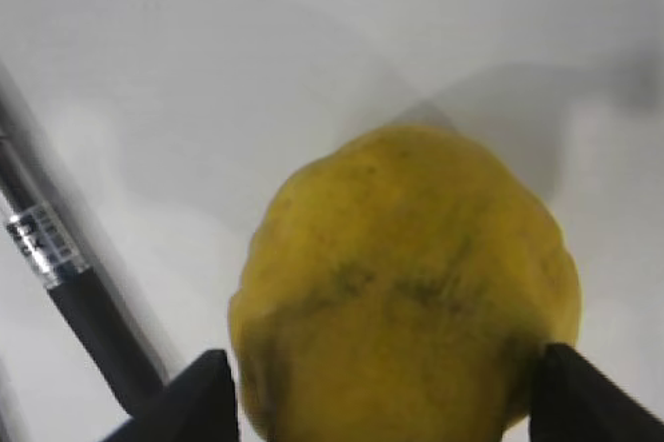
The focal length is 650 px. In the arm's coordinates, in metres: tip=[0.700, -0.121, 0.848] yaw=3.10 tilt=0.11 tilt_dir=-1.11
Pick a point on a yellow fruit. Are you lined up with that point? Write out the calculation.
Yellow fruit: at (408, 279)
Where the gripper would land: (379, 365)
Offset right in the image ≈ 0.005 m
Offset up in the image ≈ 0.022 m
Image right, in the arm's axes = (cos(yaw), sin(yaw)) = (cos(3.10), sin(3.10)) = (-0.999, 0.042)
Image up, in the arm's axes = (-sin(yaw), cos(yaw)) = (-0.042, -0.999)
Move = offset right * image right + offset up * image up = 0.005 * (-0.999, 0.042) + 0.022 * (-0.042, -0.999) = (-0.006, -0.022) m
Target = tip + move = (0.700, -0.121) + (-0.006, -0.022) = (0.694, -0.143) m
Length of the move = sqrt((-0.006)^2 + (-0.022)^2) = 0.023 m
Lined up (within 0.02 m)? 0.023 >= 0.02, so no
